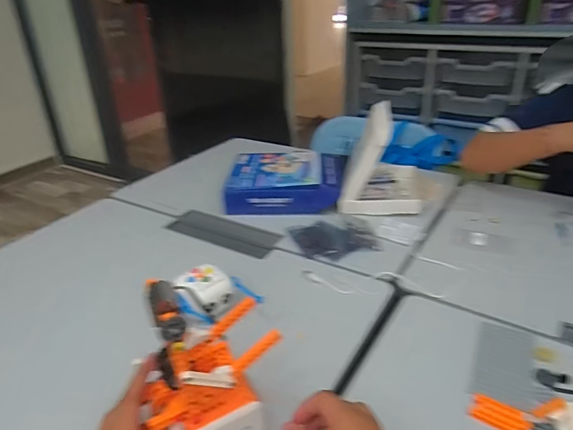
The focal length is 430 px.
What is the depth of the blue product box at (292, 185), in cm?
96.6
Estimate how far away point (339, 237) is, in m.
0.788
